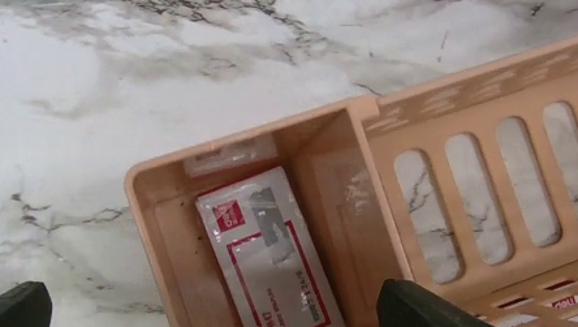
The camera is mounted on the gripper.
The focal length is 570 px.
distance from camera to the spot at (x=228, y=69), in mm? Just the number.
242
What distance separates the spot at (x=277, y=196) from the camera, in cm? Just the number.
22.0
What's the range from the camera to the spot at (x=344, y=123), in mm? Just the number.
177
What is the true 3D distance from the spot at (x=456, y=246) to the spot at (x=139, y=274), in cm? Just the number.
13.5
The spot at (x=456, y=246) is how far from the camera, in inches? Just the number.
9.8
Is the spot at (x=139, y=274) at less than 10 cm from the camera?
No.
